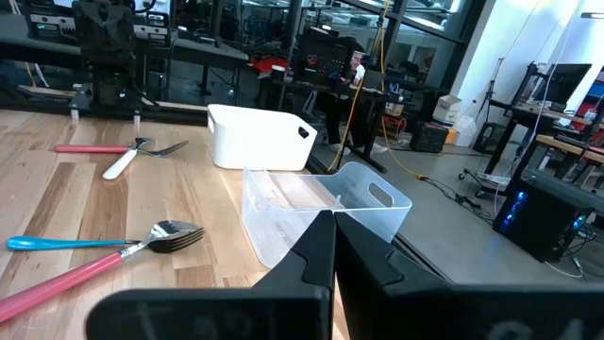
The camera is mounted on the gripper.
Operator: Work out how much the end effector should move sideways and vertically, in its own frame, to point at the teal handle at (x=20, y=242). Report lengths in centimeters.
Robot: You'd move 28.1 cm left and 10.8 cm down.
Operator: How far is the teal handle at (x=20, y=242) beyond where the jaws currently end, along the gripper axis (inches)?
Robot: Looks like 5.8 in.
